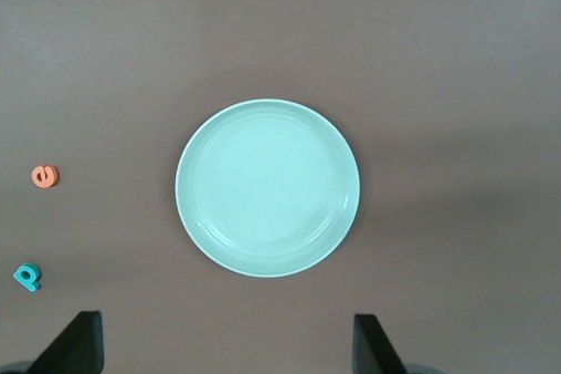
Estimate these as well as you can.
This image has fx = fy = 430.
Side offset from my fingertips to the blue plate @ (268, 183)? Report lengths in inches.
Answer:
1 inch to the right.
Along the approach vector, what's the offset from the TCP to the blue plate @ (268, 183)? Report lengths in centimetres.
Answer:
32 centimetres.
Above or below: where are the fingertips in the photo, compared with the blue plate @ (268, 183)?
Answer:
The fingertips appear below the blue plate @ (268, 183) in the photo.
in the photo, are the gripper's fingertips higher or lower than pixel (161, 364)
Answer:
The gripper's fingertips are higher in the photo.
